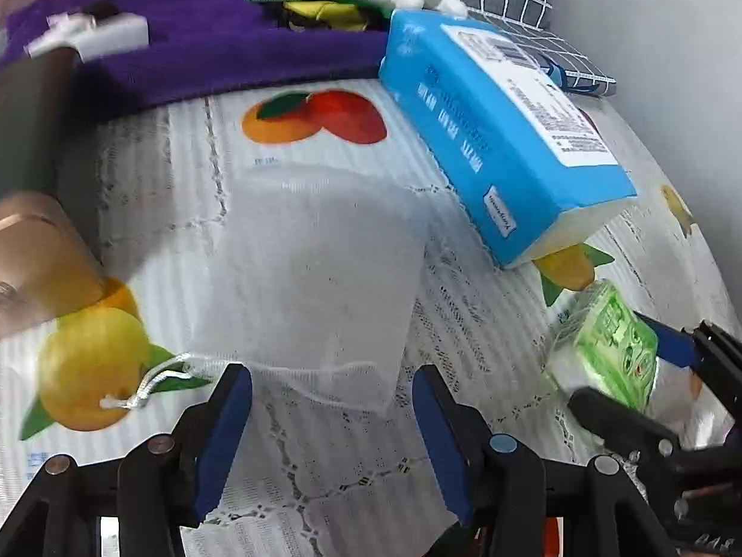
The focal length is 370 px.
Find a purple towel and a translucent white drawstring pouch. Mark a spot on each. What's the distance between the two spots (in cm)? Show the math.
Purple towel: pixel (218, 36), depth ≈ 16.4 cm
Translucent white drawstring pouch: pixel (314, 282), depth ≈ 15.1 cm
Offset across the image ≈ 14.5 cm
Depth offset = 16.4 - 15.1 = 1.3 cm
Straight-line distance = √(offset across the image² + depth offset²) = √(14.5² + 1.3²) = 14.6 cm
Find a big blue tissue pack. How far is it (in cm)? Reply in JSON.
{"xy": [507, 150], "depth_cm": 14.0}
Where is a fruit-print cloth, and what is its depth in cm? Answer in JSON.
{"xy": [339, 491], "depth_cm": 11.5}
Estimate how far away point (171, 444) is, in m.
0.074
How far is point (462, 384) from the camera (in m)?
0.140
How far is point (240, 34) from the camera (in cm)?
16.8
